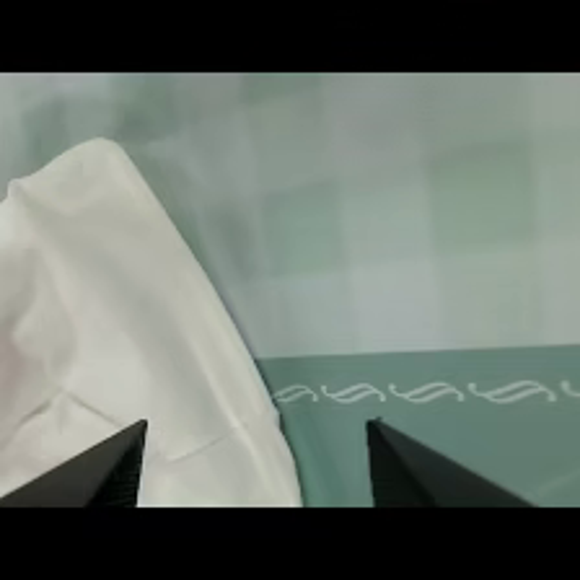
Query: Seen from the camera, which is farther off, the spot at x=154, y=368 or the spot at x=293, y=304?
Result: The spot at x=154, y=368 is the more distant one.
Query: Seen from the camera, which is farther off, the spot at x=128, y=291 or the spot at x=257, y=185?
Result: The spot at x=128, y=291 is the more distant one.
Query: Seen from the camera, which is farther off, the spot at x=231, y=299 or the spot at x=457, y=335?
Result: The spot at x=231, y=299 is the more distant one.
